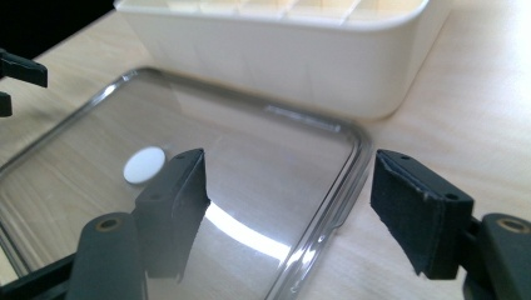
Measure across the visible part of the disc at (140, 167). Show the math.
Real size ≈ 3.7 cm
Opposite edges: (127, 181), (161, 147)
Size in the image = √((161 - 127)² + (181 - 147)²) = 48 px
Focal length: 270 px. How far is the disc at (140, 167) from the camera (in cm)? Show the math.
Depth = focal length · real size / size in the image = 270 · 3.7 / 48 = 20.8 cm
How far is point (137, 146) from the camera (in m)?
0.244
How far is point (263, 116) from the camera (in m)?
0.227
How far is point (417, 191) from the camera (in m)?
0.074
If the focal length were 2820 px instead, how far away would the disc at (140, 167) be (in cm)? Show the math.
Depth = focal length · real size / size in the image = 2820 · 3.7 / 48 = 217.4 cm
